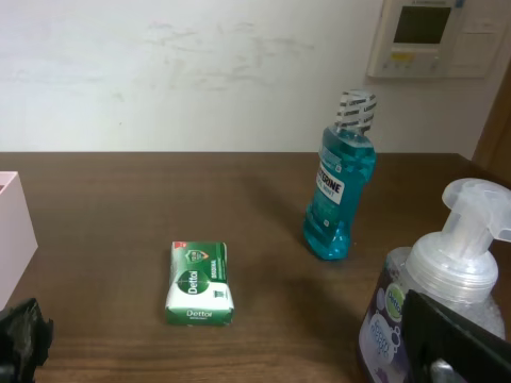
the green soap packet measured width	5 centimeters
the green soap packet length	8 centimeters
